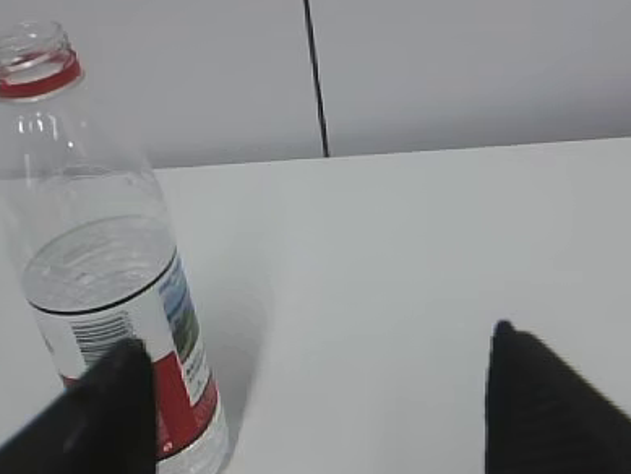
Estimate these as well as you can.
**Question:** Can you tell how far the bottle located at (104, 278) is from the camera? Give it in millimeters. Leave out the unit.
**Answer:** 318

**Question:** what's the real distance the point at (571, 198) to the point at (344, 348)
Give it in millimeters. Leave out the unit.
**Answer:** 196

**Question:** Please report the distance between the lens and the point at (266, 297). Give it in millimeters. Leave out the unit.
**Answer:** 495

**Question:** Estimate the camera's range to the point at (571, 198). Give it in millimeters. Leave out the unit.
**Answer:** 530

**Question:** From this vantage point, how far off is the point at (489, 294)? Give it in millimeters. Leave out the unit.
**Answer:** 466

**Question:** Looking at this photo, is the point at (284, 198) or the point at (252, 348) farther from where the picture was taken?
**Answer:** point at (284, 198)

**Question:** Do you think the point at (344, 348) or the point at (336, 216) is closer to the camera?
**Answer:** point at (344, 348)

